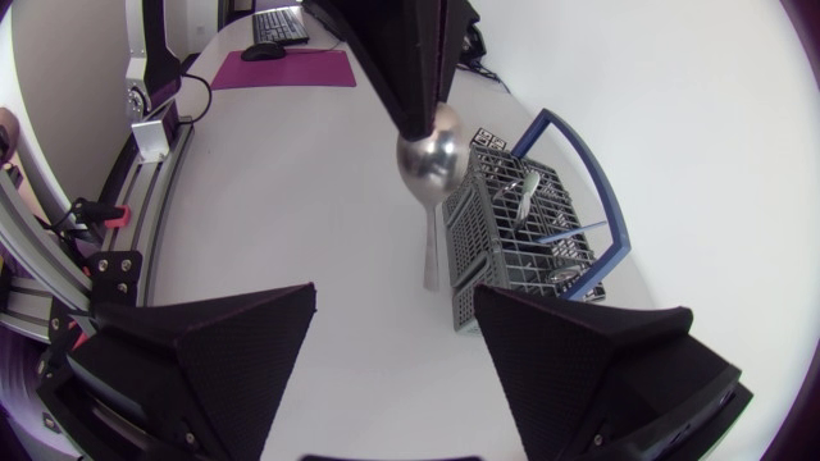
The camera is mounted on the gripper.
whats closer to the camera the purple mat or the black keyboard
The purple mat
